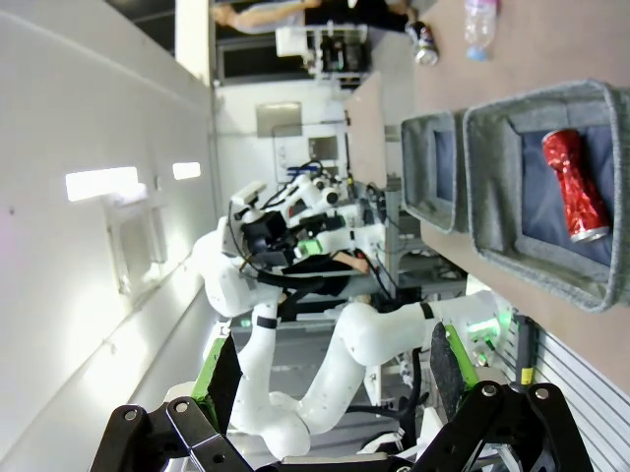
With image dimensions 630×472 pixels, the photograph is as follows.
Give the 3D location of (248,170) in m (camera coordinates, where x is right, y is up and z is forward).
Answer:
(-1.143, 1.329, 6.307)

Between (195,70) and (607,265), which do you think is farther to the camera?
(195,70)

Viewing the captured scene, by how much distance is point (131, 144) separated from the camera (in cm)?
294.8

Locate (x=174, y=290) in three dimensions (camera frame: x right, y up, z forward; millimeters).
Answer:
(-1507, -506, 3733)

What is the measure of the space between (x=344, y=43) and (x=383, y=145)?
4078mm

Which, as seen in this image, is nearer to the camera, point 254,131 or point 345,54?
point 345,54

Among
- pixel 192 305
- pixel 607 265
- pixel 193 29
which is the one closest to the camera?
pixel 607 265

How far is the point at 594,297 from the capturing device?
0.277m

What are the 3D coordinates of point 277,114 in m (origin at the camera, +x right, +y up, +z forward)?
(-0.636, 2.359, 6.219)

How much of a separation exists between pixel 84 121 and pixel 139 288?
152.2 centimetres

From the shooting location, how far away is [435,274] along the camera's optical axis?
7.142 ft

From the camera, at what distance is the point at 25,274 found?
4.926ft

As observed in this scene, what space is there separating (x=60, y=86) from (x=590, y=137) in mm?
2638

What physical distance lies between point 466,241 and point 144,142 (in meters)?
3.384

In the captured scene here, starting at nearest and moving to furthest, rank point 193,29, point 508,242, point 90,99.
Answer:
1. point 508,242
2. point 90,99
3. point 193,29

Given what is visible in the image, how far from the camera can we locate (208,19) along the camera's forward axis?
5457 mm

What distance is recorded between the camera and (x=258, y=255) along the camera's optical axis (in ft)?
1.983

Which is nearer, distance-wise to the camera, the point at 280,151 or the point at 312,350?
the point at 312,350

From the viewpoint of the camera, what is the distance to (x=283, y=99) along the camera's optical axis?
619.3 cm

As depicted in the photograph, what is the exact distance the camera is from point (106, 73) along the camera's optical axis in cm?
240.2

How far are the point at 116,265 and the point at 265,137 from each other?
4.298 meters

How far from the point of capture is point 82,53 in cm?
198.4

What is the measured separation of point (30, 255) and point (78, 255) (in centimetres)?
51.1
